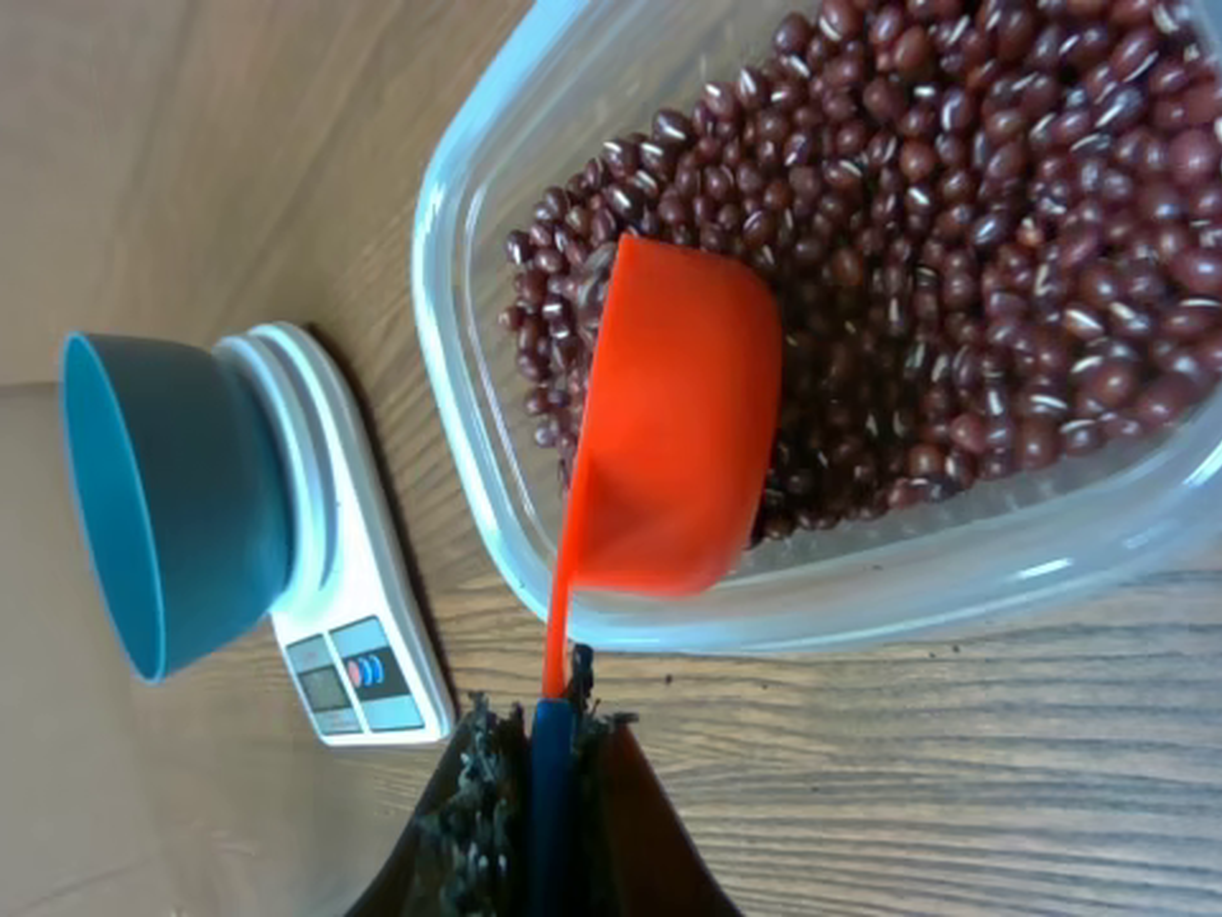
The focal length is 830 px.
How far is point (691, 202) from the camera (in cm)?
17.2
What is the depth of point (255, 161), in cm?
44.9
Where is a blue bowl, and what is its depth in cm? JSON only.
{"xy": [174, 454], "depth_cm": 33.2}
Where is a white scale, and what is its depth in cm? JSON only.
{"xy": [355, 640], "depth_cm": 39.5}
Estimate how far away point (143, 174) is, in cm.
62.0
